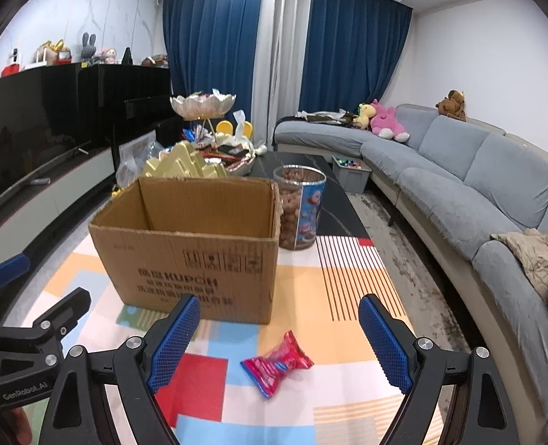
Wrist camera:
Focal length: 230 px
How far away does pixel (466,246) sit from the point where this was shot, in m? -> Approximately 0.612 m.
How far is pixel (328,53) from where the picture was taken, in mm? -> Approximately 2044 mm.
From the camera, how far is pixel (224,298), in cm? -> Approximately 25.7 cm.
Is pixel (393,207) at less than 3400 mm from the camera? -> Yes.
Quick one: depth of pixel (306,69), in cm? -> Approximately 217.1 cm.
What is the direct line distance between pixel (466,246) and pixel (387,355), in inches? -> Approximately 33.4 in.
